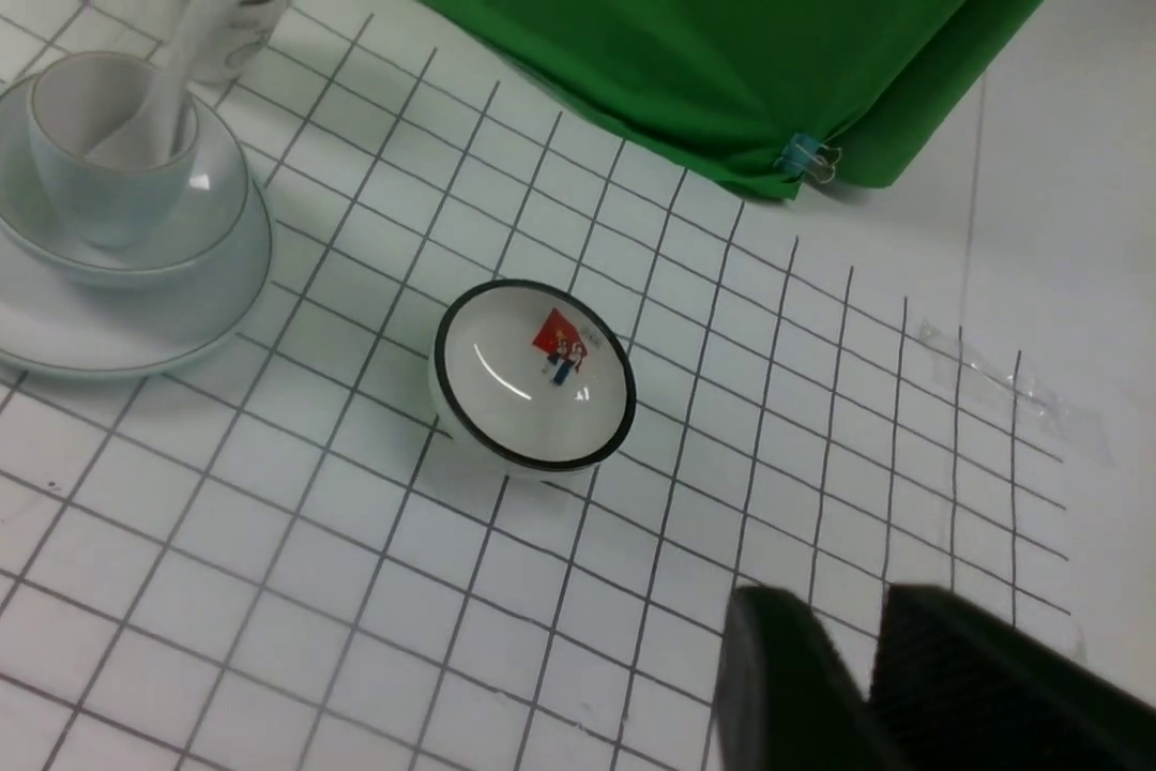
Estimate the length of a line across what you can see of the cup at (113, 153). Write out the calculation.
Actual span ≈ 9.0 cm
Edges: (113, 53), (113, 247)
Span in pixels = 247 - 53 = 194 px
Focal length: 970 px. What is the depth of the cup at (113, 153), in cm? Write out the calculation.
Depth = focal length · actual span / span in pixels = 970 · 9.0 / 194 = 45.0 cm
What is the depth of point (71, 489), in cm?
44.6
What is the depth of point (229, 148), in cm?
50.4
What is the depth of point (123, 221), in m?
0.46
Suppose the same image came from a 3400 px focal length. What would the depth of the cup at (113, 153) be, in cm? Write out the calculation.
Depth = focal length · actual span / span in pixels = 3400 · 9.0 / 194 = 157.7 cm
